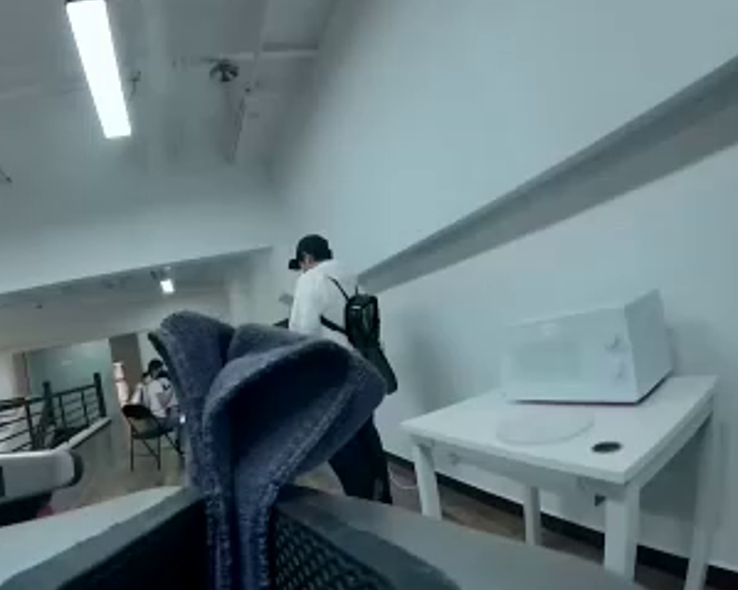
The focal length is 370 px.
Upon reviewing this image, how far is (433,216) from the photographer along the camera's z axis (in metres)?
1.963

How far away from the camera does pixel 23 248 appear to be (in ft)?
8.813

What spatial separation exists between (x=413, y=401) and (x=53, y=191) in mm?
4061

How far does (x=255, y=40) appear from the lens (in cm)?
225.3

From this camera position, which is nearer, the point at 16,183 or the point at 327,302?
the point at 327,302

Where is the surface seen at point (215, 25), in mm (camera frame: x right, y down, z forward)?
(-958, -1965, 2194)

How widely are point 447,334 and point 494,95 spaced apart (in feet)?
4.346

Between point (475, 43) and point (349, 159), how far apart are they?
129.1 cm

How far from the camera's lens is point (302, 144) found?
126.06 inches

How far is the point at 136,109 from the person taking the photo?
8.502 ft

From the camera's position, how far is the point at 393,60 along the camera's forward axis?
6.225ft

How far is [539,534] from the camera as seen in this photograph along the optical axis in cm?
151.8

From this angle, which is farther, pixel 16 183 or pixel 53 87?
pixel 16 183

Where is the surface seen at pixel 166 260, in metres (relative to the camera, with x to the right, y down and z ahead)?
(-2.022, -0.370, 3.390)

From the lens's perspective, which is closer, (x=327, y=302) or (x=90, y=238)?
(x=327, y=302)

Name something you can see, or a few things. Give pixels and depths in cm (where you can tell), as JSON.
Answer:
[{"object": "cloth", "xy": [248, 465]}, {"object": "plate", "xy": [566, 425], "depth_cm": 94.8}]

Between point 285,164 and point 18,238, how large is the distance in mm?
2956

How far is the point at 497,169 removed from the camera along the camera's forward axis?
1536 mm
